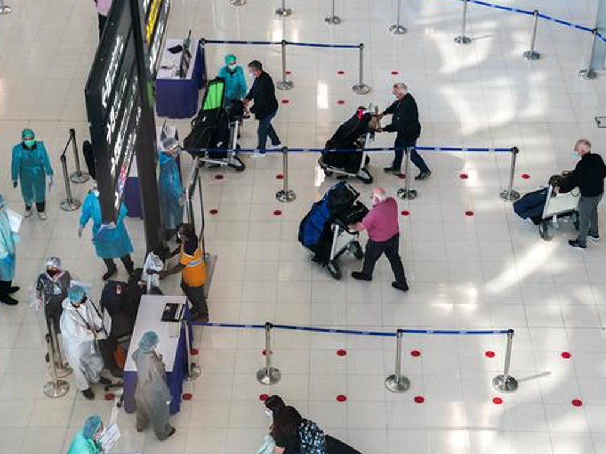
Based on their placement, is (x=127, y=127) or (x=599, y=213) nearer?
(x=127, y=127)

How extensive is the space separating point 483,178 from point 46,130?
6.58 meters

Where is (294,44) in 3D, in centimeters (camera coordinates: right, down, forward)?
(-14, -304, 1992)

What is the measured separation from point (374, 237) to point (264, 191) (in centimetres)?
278

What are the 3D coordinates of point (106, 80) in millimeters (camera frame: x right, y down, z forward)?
(-1768, -1325, 10789)

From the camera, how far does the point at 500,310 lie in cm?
1466

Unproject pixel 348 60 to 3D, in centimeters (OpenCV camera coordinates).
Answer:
(75, -274, 1966)

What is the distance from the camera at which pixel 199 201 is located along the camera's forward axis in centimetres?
1627

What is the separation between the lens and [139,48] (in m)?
12.6

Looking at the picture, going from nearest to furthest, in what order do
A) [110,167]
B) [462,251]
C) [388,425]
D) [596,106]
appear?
[110,167], [388,425], [462,251], [596,106]

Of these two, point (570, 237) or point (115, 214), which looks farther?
point (570, 237)

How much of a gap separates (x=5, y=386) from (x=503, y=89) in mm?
9224

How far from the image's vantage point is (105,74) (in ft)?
35.1

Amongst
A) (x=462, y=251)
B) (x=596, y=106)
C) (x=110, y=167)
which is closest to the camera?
(x=110, y=167)

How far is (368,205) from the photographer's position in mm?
16344

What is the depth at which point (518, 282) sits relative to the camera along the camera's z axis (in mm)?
15094

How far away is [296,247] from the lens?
619 inches

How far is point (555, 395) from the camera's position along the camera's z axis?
13438 mm

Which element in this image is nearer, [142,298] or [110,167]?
[110,167]

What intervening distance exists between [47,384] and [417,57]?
8.96 meters

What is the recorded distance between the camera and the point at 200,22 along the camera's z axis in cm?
2078

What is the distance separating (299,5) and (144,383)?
34.7 ft

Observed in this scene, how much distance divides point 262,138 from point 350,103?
1939 millimetres
